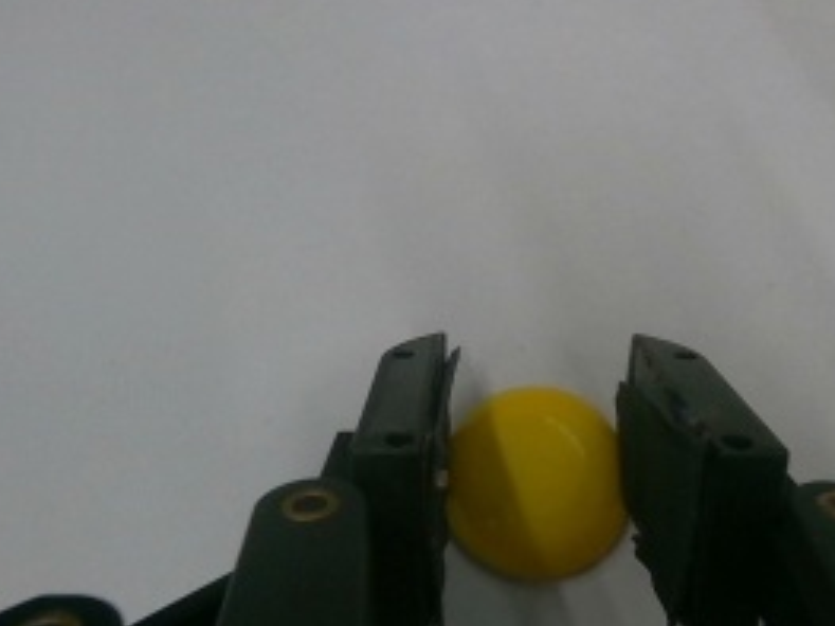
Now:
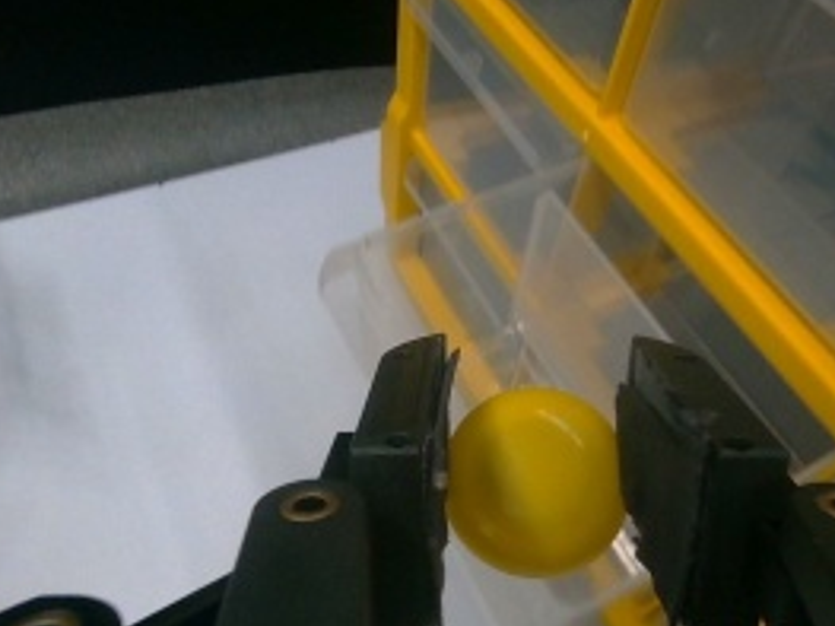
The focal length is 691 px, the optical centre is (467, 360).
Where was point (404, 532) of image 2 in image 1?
on the gripper
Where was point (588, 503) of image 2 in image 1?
moved
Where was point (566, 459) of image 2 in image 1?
moved
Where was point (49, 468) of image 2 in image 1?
out of view
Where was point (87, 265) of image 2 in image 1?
out of view
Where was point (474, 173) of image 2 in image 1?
out of view
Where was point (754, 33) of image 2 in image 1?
out of view
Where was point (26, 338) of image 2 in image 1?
out of view
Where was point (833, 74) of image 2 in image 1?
out of view
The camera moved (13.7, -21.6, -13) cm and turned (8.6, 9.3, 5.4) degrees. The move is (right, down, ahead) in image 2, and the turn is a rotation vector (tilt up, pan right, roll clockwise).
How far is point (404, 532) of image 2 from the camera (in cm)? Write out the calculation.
Same point in image 1: it moves with the camera, so can't triangulate
Estimated depth ≈ 7.4 cm
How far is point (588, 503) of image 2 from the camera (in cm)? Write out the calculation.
Same point in image 1: it moved, so can't triangulate
Estimated depth ≈ 8.5 cm
